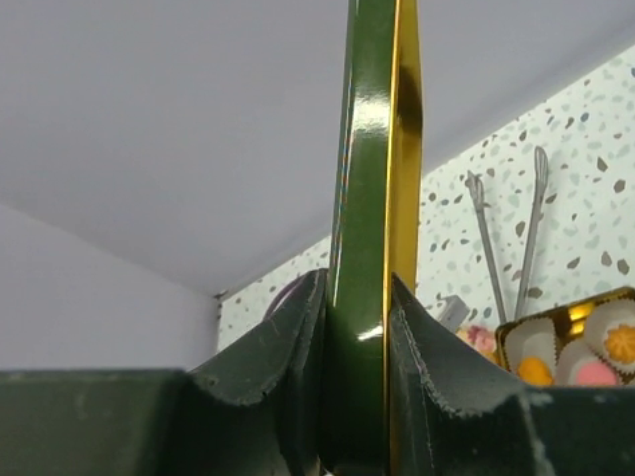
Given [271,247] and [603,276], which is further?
[271,247]

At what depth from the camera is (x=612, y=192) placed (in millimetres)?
644

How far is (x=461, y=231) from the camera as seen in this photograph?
2.626 ft

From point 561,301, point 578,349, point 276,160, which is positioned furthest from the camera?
point 276,160

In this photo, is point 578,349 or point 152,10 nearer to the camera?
point 578,349

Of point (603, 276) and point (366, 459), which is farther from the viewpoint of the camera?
point (603, 276)

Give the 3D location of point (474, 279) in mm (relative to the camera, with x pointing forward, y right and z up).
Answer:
(744, 226, -60)

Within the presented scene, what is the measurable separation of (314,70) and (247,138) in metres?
0.177

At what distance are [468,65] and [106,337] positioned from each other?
82.7 centimetres

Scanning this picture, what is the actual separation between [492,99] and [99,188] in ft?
2.324

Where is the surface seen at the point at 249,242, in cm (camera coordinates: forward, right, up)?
(111.0, -13.9, -0.8)

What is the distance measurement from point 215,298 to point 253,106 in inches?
23.40

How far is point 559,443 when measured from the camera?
1.23 inches

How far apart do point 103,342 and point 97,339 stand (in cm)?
1.5

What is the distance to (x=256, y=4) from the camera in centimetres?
70.2

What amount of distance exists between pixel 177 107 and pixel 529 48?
0.546 metres

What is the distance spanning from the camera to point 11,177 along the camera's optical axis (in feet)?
3.166

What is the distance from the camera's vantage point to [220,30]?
732mm

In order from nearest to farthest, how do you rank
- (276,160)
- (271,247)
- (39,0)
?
(39,0) → (276,160) → (271,247)

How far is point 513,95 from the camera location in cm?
81.0

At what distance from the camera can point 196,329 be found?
122.3 centimetres

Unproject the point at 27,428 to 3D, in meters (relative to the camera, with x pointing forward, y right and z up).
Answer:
(0.034, -0.018, -0.012)

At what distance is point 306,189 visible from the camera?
0.987 meters
